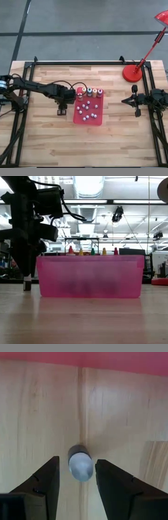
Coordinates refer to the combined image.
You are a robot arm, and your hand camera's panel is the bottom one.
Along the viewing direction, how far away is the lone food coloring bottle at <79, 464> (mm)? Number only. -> 104
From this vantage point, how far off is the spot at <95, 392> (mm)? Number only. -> 132
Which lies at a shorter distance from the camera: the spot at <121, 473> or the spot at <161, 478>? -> spot at <121, 473>
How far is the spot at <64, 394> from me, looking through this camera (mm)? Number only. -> 130
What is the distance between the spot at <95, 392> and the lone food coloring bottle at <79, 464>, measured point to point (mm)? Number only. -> 65
